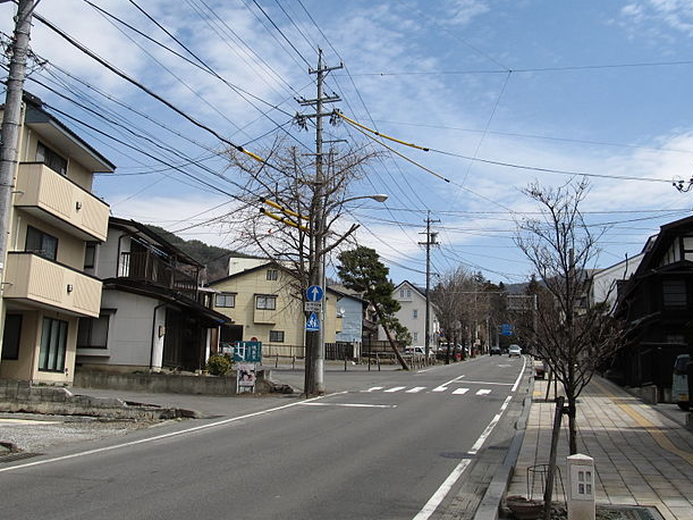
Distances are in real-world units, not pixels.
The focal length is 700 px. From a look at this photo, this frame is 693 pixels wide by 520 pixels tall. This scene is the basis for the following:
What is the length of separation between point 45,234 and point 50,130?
3965 millimetres

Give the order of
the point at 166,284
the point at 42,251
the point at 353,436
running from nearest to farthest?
the point at 353,436 → the point at 42,251 → the point at 166,284

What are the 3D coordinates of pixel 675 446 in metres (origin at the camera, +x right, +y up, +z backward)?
(6.72, -3.81, -14.77)

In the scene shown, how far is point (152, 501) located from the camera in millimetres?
8674

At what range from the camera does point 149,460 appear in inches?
464

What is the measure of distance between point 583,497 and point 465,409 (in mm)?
14652

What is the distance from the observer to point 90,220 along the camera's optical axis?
85.9 ft

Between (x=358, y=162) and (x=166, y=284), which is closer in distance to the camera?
(x=358, y=162)

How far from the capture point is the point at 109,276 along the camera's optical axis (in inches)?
1220

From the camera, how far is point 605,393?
3147 cm

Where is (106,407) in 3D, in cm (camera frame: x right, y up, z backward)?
(-645, -394, -1867)

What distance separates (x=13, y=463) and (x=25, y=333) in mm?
14740

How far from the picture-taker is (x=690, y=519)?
27.0 feet

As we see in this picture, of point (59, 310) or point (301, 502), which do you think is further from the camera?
point (59, 310)

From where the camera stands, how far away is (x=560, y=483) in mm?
9998

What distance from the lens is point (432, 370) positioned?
160 feet

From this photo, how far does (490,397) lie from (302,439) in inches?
501

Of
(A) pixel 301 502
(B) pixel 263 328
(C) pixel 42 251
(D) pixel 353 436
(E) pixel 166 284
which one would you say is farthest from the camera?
(B) pixel 263 328

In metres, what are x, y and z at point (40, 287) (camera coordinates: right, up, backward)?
(-10.06, -0.92, -22.62)

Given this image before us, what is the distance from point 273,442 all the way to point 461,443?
3.89m

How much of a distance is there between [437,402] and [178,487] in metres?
14.8

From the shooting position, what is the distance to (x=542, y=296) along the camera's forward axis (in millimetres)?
10644

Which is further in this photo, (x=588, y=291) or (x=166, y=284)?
(x=166, y=284)
